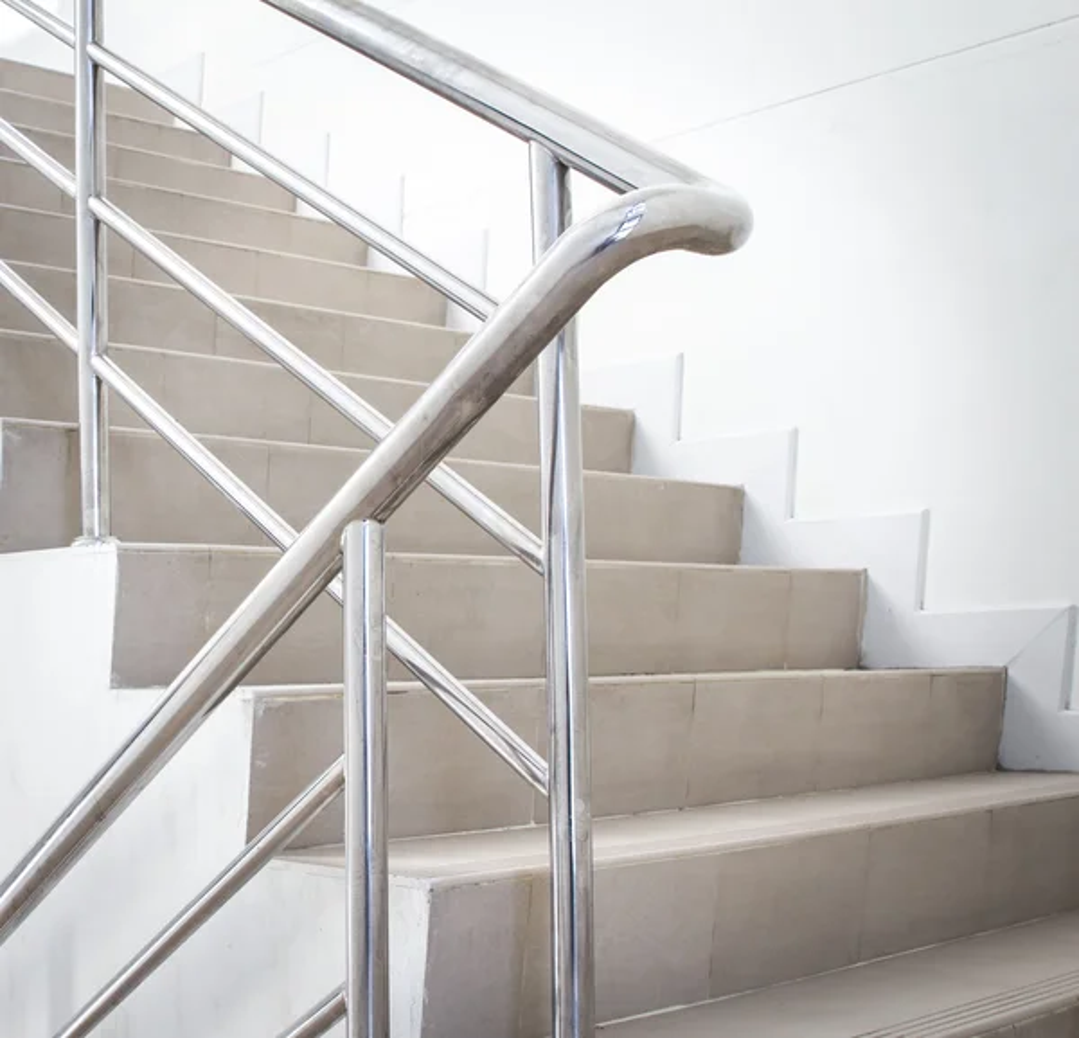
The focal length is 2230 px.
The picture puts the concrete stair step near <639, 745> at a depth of 3.5 m.
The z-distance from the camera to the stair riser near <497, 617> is 3.7 m.
